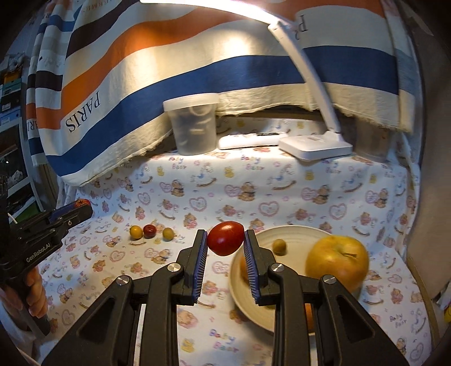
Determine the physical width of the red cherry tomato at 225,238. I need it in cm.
2.7 centimeters
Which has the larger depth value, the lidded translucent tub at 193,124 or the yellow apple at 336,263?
the lidded translucent tub
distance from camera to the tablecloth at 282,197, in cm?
28.2 centimeters
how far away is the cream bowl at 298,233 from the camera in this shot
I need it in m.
0.277 meters
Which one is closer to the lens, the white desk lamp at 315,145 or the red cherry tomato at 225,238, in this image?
the red cherry tomato
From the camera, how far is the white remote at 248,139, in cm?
31.0 centimeters
